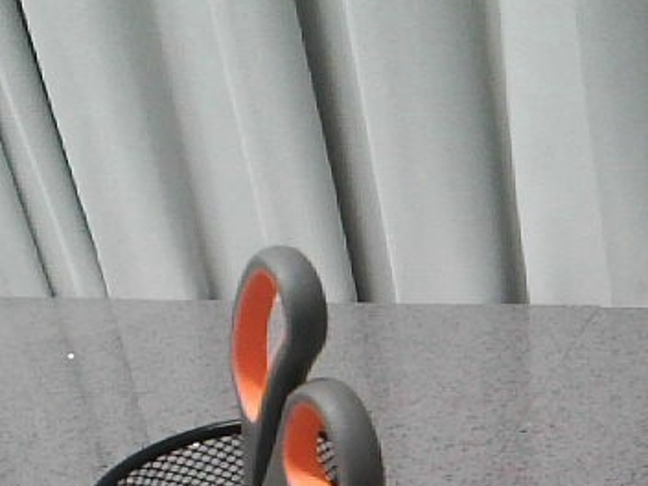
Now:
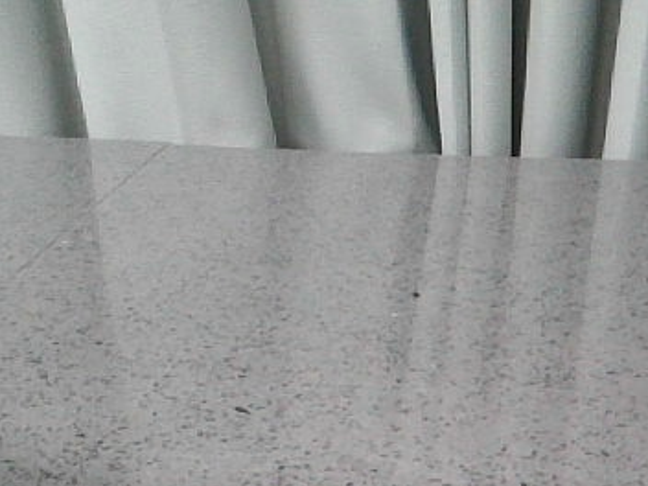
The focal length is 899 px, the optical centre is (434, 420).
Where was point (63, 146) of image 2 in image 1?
[511, 314]
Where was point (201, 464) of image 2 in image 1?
out of view
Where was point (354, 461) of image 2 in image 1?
out of view
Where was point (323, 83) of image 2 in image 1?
out of view
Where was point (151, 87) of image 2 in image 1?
[586, 260]
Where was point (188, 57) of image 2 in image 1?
[620, 234]
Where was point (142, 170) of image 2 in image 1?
[580, 340]
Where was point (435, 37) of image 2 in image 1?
out of view
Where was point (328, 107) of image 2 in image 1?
out of view
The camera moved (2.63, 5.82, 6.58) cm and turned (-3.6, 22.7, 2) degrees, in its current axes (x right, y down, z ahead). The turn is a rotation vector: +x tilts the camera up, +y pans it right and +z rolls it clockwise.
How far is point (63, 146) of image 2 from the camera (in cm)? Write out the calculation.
Match in image 1: (511, 314)
Lens distortion: small
Without the rotation = (511, 314) rotated by (3.6, -22.7, -2) degrees = (139, 253)
Parallax in y = 253 − 146 = 107 px
Pixels from centre = 253 − 420 = -167 px
Depth = (focal length × move down − pixels from centre × move ahead) ÷ parallax = (899 × 5.82 − (-167) × 6.58) ÷ 107 = (5232.18 − (-1098.86)) ÷ 107 = 6331.04 ÷ 107 = 59.2 cm
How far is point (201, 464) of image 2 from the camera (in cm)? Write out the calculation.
Match in image 1: out of view, so can't triangulate
Depth ≈ 27.6 cm
